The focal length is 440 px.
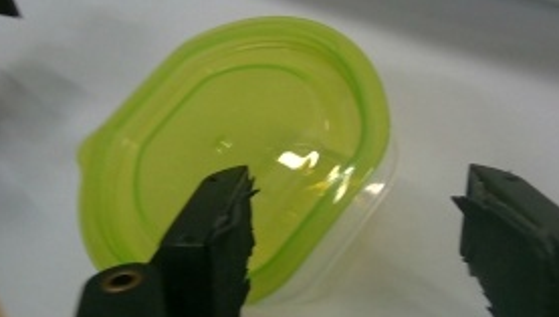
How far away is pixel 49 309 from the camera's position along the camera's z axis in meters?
0.221

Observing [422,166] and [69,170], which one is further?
[69,170]

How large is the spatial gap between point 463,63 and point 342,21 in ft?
0.245

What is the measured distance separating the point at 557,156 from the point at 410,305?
7.8 cm

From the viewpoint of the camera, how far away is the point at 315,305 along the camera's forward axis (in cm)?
16.5

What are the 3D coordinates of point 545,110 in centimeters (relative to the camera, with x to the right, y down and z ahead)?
(10.6, -1.9, 16.5)

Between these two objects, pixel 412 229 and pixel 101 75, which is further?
pixel 101 75

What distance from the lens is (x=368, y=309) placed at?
6.11 inches

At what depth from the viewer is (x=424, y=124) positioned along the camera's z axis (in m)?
0.185

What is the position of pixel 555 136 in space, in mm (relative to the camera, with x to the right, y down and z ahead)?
(105, -9, 158)

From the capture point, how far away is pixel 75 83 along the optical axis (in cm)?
31.8

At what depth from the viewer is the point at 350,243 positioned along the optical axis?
17.1 cm

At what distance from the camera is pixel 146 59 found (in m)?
0.297

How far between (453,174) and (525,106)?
4.1cm

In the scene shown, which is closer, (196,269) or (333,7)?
(196,269)

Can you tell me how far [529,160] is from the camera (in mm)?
158
